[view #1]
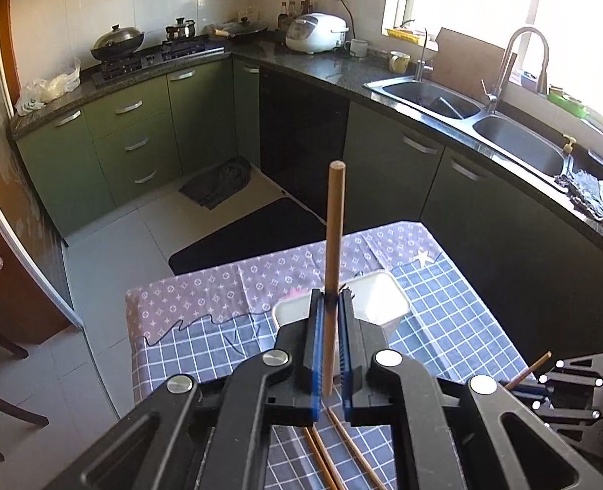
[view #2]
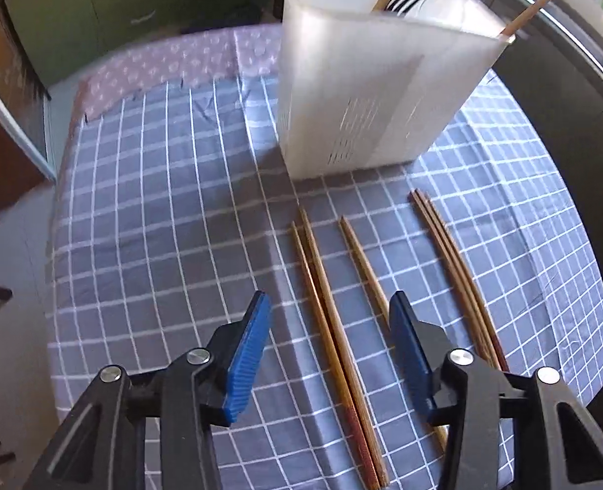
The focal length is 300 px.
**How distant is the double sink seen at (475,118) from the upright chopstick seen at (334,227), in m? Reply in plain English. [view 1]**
distance from the upright chopstick seen at (334,227) to the double sink seen at (475,118) is roughly 1.074 meters

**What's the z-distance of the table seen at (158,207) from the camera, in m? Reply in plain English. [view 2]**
From where the picture was taken, the table seen at (158,207) is about 0.249 meters away.

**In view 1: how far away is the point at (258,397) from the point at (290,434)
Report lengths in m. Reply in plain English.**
The point at (258,397) lies at a distance from the point at (290,434) of about 0.358 meters.

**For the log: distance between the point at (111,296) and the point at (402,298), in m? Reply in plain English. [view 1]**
Straight-line distance, the point at (111,296) to the point at (402,298): 1.423 meters.

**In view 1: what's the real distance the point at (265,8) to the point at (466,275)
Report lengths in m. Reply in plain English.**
The 3D distance between the point at (265,8) and the point at (466,275) comes to 2.006 meters.

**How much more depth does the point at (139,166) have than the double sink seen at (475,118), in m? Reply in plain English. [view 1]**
The point at (139,166) is farther from the camera than the double sink seen at (475,118) by 0.614 meters.

